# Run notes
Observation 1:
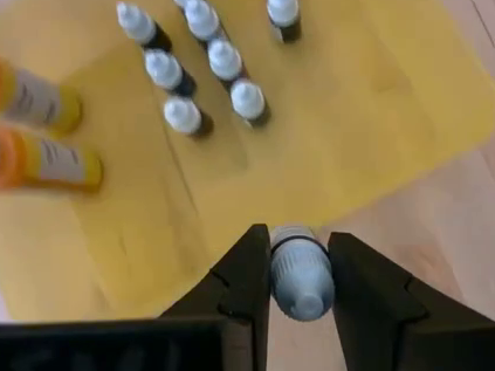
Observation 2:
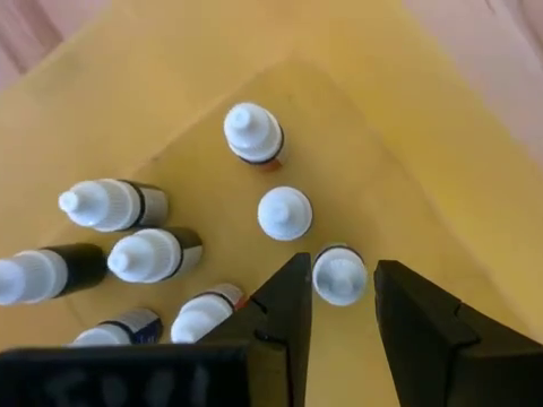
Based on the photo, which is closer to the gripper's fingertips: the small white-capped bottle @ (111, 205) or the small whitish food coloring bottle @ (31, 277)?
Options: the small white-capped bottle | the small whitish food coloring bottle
the small white-capped bottle
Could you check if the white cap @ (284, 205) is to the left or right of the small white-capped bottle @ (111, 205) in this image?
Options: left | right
right
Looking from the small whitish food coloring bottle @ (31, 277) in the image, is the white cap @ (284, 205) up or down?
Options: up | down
up
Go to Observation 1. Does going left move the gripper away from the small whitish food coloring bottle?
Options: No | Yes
No
